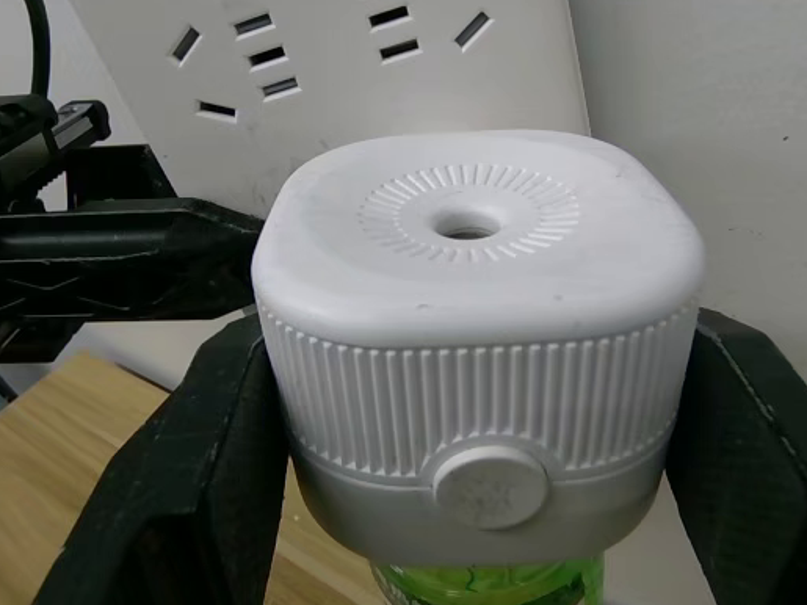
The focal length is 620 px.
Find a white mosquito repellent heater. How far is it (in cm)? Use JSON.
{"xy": [475, 271], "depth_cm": 6.9}
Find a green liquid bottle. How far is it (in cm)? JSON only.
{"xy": [488, 604], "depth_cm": 8.8}
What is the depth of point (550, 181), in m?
0.090
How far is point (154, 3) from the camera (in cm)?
10.6
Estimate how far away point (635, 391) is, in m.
0.068
